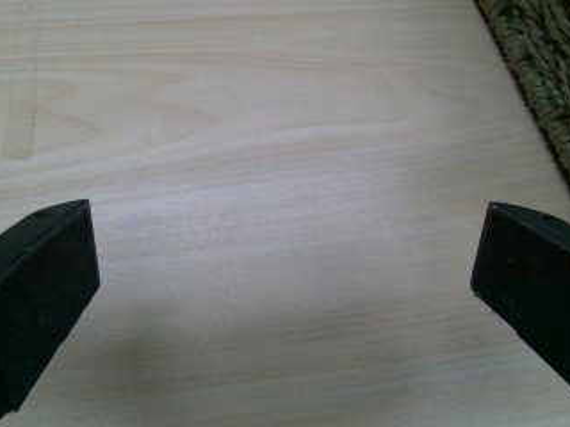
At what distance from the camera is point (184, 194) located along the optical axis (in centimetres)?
12.8

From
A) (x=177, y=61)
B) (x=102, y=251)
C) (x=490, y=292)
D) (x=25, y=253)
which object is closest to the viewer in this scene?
(x=25, y=253)

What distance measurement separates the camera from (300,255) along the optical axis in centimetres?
12.5

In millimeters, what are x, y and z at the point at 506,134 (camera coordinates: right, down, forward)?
(87, -31, 158)

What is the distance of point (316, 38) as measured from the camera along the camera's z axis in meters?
0.166

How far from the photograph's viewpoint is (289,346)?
0.370ft

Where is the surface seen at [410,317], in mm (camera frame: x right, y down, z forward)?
(38, 32, 122)

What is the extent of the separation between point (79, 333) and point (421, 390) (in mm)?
99

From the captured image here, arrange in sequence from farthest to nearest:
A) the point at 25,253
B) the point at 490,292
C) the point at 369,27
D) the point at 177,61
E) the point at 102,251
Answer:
the point at 369,27
the point at 177,61
the point at 102,251
the point at 490,292
the point at 25,253

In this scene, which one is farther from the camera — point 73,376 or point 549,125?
point 549,125

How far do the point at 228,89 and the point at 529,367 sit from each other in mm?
137

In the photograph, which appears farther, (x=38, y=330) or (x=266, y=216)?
(x=266, y=216)

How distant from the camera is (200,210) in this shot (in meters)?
0.126

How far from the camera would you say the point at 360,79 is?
16.0 cm

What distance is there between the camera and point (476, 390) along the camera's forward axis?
11.6 centimetres

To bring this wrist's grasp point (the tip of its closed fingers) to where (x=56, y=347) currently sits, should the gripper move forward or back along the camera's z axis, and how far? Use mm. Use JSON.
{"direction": "back", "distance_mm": 44}

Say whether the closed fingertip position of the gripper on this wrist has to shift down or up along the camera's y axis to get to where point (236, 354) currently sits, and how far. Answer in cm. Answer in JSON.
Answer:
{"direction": "down", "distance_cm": 3.4}

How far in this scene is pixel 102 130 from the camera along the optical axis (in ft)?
0.437

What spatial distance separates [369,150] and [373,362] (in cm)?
7.4

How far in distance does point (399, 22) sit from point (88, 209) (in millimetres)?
160

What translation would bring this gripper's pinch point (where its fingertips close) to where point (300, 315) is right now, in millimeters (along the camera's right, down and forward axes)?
(2, 24, 4)

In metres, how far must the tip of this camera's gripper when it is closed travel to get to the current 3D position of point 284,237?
0.014

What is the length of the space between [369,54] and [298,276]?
0.339 feet

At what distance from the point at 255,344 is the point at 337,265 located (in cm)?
3.6

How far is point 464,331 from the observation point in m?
0.123

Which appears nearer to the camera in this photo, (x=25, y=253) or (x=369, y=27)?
(x=25, y=253)

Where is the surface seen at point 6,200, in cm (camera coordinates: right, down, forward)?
(-9.0, -0.4, 11.8)
